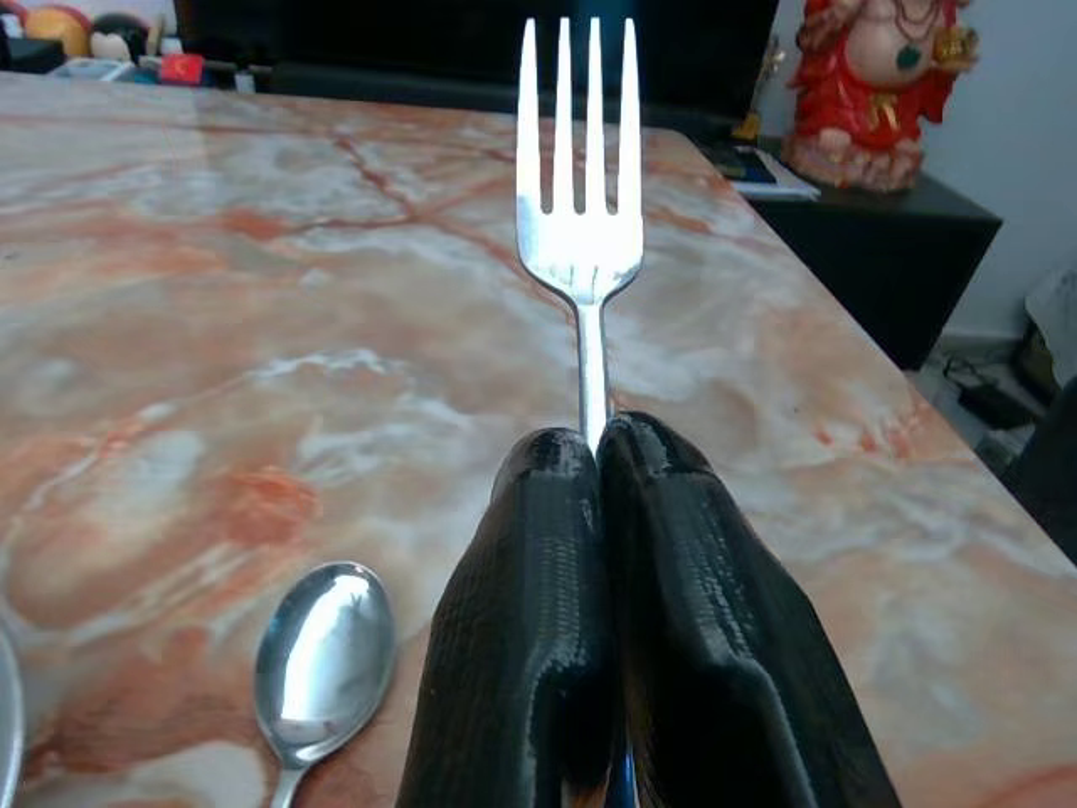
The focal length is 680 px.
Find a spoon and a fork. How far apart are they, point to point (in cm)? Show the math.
Spoon: pixel (325, 653), depth ~ 19.8 cm
Fork: pixel (581, 253), depth ~ 13.2 cm
Offset across the image ~ 12.4 cm
Depth offset = 19.8 - 13.2 = 6.6 cm
Straight-line distance = sqrt(offset across the image**2 + depth offset**2) = sqrt(12.4**2 + 6.6**2) = 14.0 cm
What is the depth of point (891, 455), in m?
0.337
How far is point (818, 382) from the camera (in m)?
0.383
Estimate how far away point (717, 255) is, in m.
0.516
